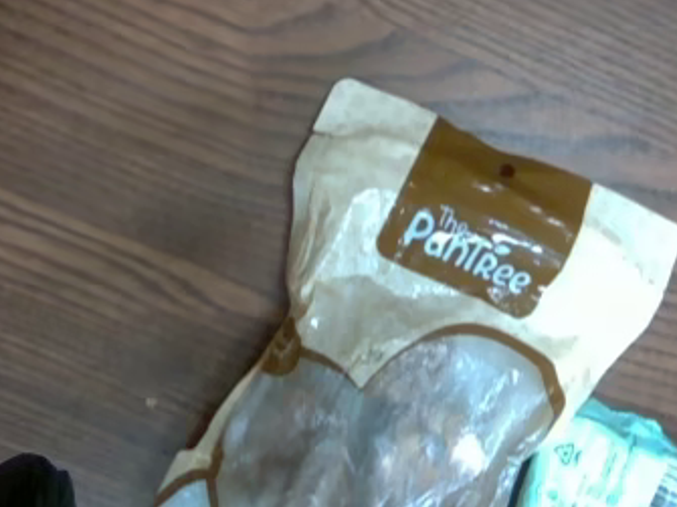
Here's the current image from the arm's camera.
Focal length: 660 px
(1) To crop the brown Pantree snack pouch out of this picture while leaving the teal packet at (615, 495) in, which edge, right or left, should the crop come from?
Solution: left
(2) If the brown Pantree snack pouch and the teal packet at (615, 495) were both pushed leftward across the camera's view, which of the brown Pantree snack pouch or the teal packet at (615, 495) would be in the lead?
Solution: the brown Pantree snack pouch
